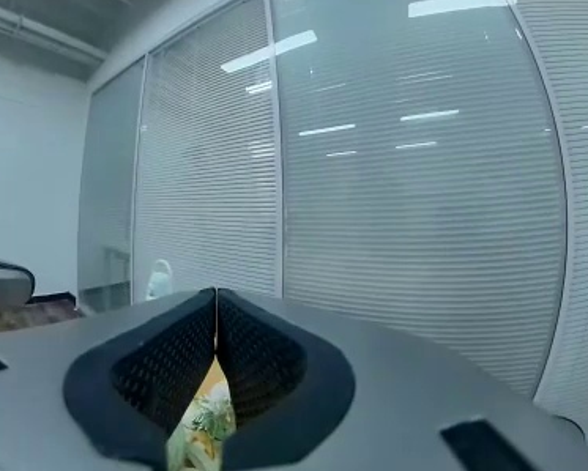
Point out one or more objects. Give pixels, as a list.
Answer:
- flowers (199, 432)

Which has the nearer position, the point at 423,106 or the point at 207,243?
the point at 423,106

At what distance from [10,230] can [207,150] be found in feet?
6.968

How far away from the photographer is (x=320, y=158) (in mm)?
913

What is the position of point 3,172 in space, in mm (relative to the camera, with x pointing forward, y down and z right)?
(1056, -388, -2528)

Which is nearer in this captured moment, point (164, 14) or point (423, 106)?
point (423, 106)

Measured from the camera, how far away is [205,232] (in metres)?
1.134

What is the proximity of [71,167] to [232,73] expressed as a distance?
1.997m

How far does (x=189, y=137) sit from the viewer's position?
1.126 meters

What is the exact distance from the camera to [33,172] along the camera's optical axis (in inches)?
51.18

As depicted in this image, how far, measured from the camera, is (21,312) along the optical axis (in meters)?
1.289

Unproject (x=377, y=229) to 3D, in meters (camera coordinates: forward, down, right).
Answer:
(0.873, -0.016, 0.295)

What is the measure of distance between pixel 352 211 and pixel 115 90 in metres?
2.114

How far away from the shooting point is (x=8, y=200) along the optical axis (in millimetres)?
1145

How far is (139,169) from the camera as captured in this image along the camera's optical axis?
1.304 metres

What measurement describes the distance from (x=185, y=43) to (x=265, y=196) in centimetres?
119.3

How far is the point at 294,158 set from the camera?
94.9cm

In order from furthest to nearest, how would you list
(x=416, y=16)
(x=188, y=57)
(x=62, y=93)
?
(x=62, y=93)
(x=188, y=57)
(x=416, y=16)
